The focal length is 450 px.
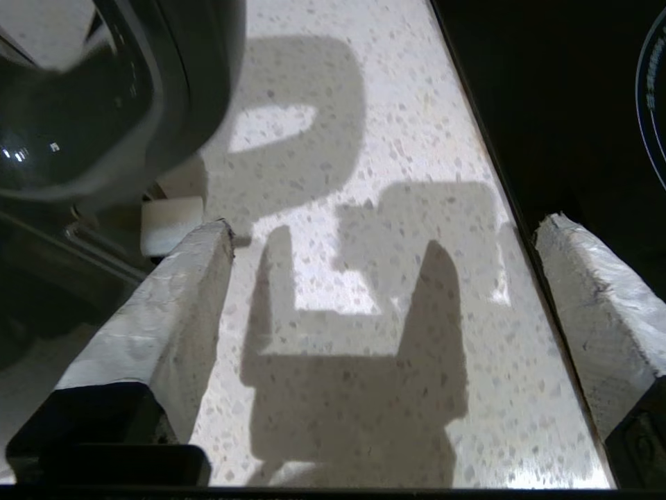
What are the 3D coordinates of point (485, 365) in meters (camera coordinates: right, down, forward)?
(0.057, 0.043, 0.166)

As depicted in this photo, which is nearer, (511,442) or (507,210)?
(511,442)

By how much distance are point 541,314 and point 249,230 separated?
0.121m

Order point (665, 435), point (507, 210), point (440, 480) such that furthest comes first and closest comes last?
point (507, 210)
point (440, 480)
point (665, 435)

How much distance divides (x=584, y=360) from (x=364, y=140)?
129 mm

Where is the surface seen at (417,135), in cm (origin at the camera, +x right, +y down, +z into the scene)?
(3.7, -5.0, 19.9)

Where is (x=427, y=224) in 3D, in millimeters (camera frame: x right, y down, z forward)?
(39, -10, 185)

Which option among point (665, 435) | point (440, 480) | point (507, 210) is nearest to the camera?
point (665, 435)

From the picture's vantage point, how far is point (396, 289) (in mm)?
177

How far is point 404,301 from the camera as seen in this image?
0.176 m

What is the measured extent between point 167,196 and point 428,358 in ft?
0.416

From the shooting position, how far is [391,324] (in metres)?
0.173

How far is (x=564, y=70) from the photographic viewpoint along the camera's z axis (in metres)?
0.202

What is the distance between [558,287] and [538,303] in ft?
0.177

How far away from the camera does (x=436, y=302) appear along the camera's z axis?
0.573 ft

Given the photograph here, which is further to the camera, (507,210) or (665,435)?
(507,210)

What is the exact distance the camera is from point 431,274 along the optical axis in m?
0.178

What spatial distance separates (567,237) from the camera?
0.383 ft

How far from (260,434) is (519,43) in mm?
204

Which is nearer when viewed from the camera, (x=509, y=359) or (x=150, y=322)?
(x=150, y=322)

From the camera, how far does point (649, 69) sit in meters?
0.200

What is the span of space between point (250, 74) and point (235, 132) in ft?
0.104

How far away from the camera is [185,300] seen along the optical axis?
99 millimetres
